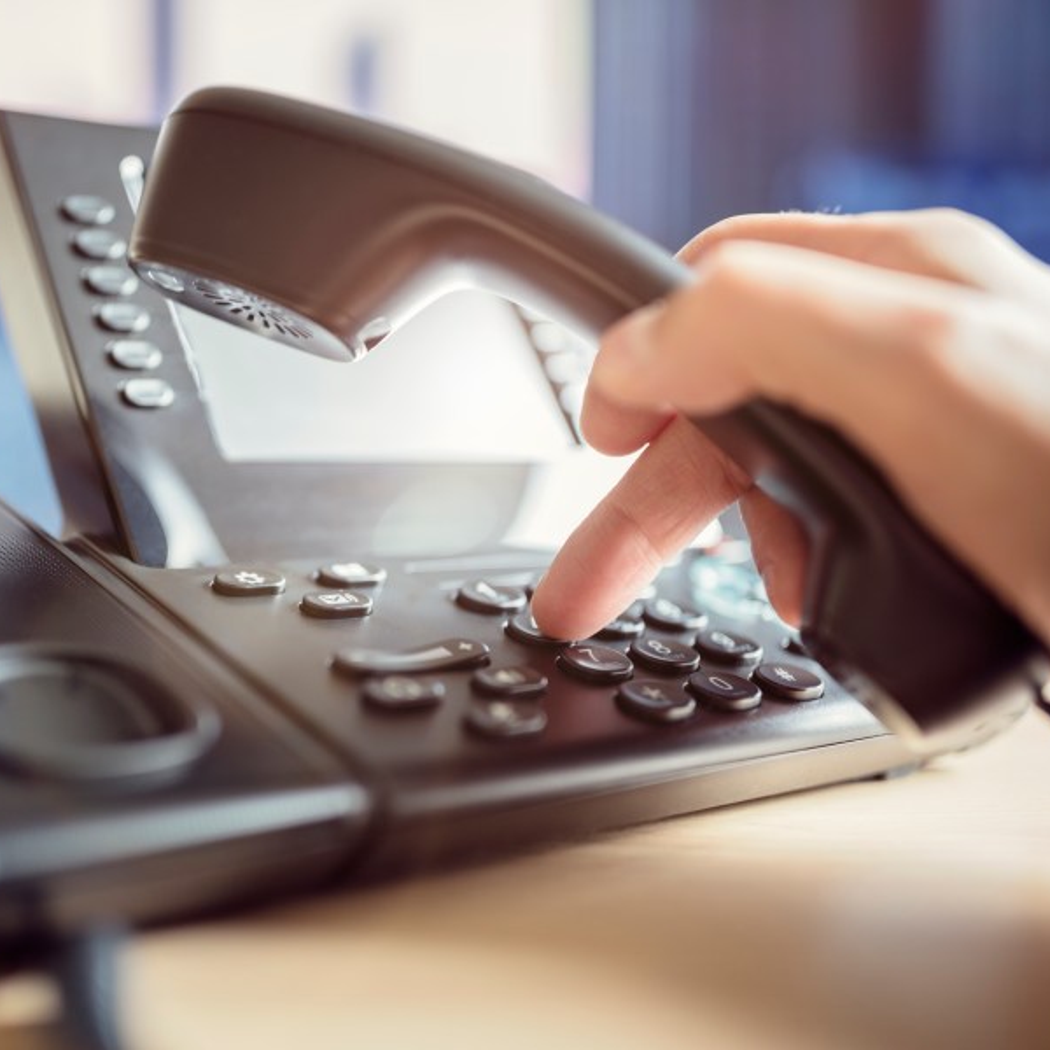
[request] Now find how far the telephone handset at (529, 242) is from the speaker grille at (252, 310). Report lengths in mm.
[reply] 56 millimetres
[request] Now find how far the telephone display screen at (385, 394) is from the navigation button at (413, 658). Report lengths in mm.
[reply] 119 millimetres
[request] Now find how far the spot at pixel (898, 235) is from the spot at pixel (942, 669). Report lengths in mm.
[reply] 86 millimetres
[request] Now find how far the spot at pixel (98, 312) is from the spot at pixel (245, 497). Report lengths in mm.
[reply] 50 millimetres
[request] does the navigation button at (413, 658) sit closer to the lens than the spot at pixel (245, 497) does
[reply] yes
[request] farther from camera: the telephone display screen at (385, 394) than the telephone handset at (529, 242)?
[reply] yes
